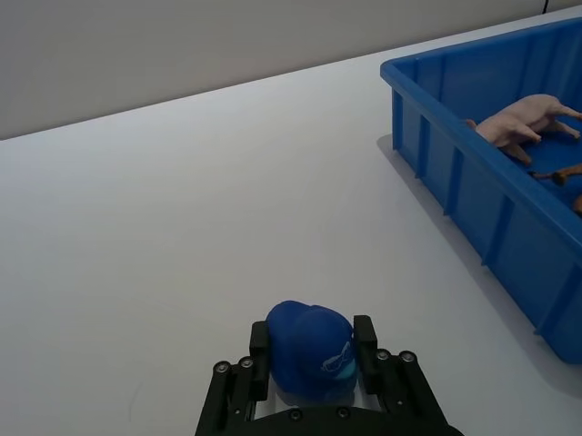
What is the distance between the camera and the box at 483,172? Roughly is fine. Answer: Estimated at 6 inches.
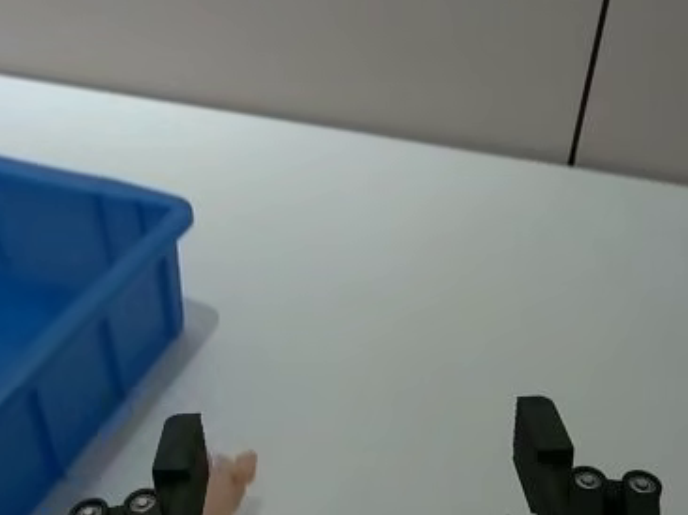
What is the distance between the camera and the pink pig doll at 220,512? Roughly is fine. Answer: Estimated at 10 inches.
